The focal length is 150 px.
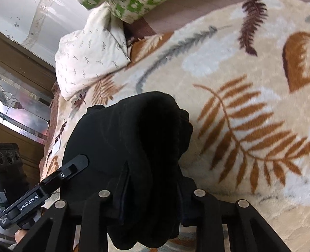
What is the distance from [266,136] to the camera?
129mm

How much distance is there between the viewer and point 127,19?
0.326 meters

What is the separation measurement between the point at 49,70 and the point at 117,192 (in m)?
1.233

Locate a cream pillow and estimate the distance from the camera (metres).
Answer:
(91,59), 0.393 metres

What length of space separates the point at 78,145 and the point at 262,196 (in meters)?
0.214

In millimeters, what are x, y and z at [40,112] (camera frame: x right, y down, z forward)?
(-841, -100, 859)

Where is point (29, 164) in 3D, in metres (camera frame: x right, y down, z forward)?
(-0.874, 0.267, 0.737)

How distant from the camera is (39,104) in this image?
848mm

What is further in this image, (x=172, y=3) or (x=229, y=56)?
(x=172, y=3)

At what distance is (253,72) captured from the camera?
164 millimetres

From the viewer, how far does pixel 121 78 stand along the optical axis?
38.7cm

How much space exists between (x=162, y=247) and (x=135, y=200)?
0.383 feet

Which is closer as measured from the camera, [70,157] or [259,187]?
[259,187]

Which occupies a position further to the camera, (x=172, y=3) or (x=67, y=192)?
(x=172, y=3)

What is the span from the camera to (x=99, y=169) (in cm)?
14.2

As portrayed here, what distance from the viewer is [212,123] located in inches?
7.12

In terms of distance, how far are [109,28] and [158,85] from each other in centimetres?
27.5

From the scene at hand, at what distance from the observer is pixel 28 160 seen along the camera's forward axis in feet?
2.429
